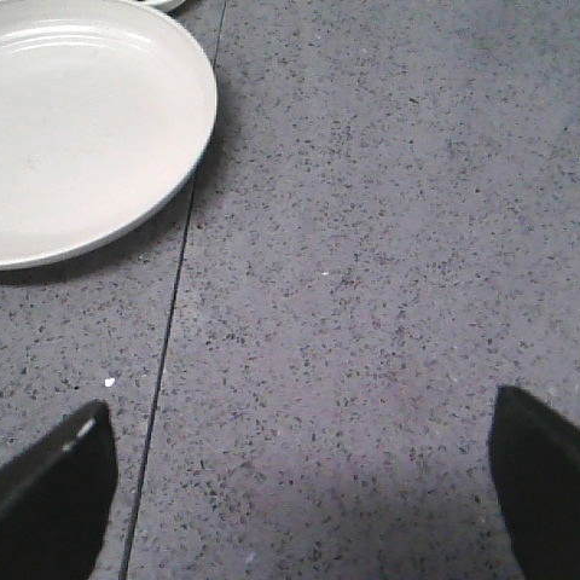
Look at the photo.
[request] How far is the plate @ <67, 111> displaced sideways from the gripper fingers? Round it.
[reply] Estimate: 13cm to the left.
[request] remaining fingertip advance to the plate @ <67, 111>? Round it.
[reply] Approximately 26cm.
[request] How far do you have to raise or lower the gripper, in its own frame, to point straight at the plate @ <67, 111>? Round it.
[reply] 4cm up.
